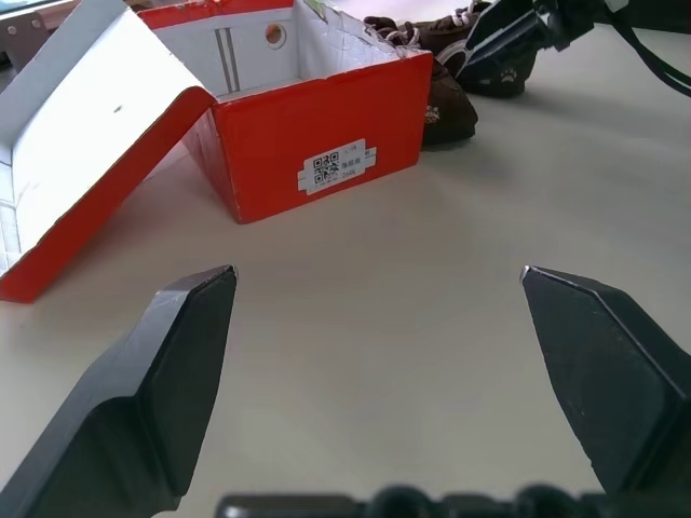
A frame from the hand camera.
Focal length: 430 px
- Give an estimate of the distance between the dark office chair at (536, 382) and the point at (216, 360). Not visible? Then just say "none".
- none
- What is the depth value of the point at (21, 138)?
- 33.2 centimeters.
- the shoebox at (313, 140) vs the point at (203, 298), which is further away
Not visible? Then just say "none".
- The shoebox at (313, 140) is further.
